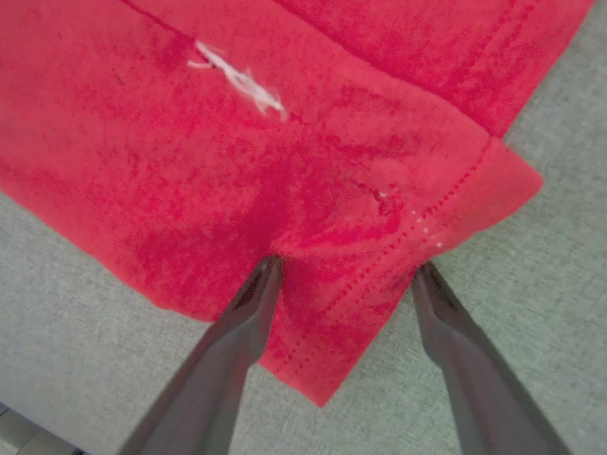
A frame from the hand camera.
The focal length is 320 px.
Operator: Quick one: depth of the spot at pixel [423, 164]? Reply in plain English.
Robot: It's roughly 8.6 centimetres from the lens.
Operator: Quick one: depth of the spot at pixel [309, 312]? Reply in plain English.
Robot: It's roughly 10.7 centimetres from the lens.
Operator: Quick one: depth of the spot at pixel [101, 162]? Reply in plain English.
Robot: It's roughly 10.9 centimetres from the lens.
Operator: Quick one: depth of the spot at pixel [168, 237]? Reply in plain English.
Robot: It's roughly 11.1 centimetres from the lens.
